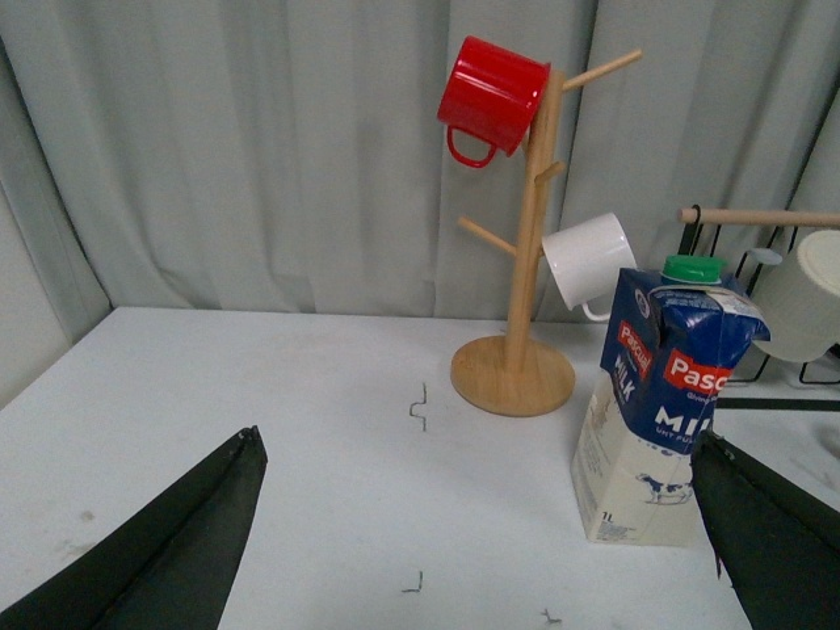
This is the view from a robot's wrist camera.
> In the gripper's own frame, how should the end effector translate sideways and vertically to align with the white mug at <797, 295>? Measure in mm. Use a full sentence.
It's 302 millimeters right and 125 millimeters down in the gripper's frame.
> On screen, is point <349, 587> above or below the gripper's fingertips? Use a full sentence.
Point <349, 587> appears below the gripper's fingertips in the picture.
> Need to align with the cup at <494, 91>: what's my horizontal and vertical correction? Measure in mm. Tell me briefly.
About 44 millimeters right and 26 millimeters up.
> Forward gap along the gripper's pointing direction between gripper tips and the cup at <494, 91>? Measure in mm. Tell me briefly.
Approximately 325 millimeters.
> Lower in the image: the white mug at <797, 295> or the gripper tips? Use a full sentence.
The gripper tips are lower in the image.
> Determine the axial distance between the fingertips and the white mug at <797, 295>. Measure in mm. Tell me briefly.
The white mug at <797, 295> is 303 millimeters ahead.
